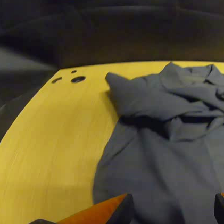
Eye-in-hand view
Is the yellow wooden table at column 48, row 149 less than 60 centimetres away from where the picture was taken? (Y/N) Y.
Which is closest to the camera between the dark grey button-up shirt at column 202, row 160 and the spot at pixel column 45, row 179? dark grey button-up shirt at column 202, row 160
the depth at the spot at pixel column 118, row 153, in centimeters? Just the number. 27.0
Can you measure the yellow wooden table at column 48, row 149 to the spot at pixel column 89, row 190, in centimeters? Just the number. 13.6
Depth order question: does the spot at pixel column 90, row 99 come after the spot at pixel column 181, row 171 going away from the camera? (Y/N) Y.
